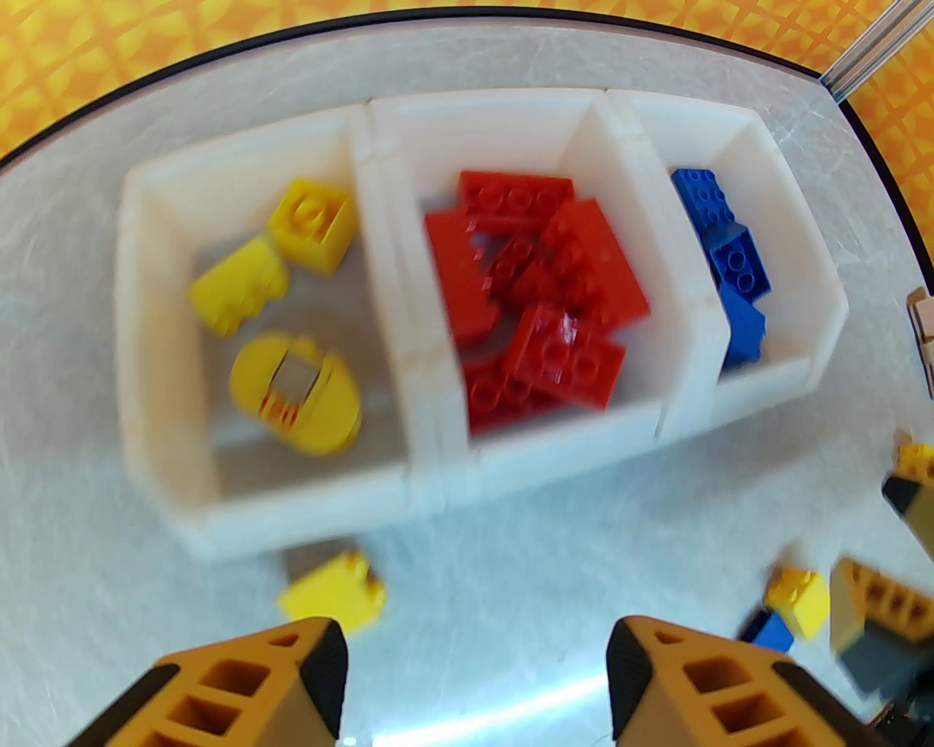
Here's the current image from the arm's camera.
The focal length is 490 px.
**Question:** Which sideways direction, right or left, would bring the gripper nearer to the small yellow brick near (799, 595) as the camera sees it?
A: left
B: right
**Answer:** B

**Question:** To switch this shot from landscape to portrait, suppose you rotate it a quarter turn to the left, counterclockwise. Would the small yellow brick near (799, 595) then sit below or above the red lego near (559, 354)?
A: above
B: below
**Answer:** A

